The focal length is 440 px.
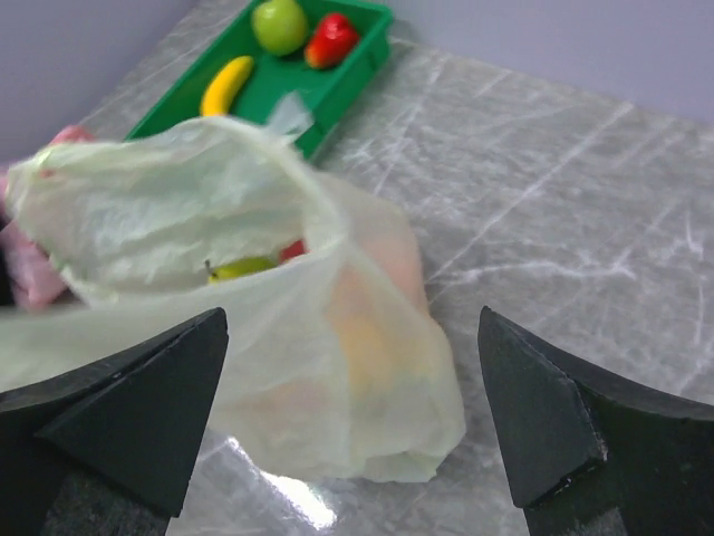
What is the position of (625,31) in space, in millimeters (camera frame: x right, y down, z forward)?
(259, -233, 432)

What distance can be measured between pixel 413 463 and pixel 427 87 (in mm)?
459

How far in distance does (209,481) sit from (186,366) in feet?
1.260

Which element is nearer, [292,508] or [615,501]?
[615,501]

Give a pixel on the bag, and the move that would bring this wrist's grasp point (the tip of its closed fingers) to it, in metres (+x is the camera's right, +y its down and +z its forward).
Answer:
[335,369], offset (-0.012, 0.042, 0.109)

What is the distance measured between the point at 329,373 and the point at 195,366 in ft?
0.467

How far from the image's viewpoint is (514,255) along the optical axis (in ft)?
1.484

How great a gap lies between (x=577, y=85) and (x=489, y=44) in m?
0.120

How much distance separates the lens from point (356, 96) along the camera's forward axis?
0.601 metres

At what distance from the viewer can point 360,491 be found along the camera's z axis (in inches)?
15.55

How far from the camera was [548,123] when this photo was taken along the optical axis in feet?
1.671

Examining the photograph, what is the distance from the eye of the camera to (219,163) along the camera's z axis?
14.48 inches

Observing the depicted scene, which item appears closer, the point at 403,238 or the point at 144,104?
the point at 403,238

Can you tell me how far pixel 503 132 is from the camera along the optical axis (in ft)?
1.708

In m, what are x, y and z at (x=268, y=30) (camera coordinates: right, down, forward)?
(-0.141, -0.341, 0.631)

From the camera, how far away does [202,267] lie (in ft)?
1.404

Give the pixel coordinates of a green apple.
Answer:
(240, 268)

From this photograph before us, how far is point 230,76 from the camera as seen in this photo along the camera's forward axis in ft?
2.138
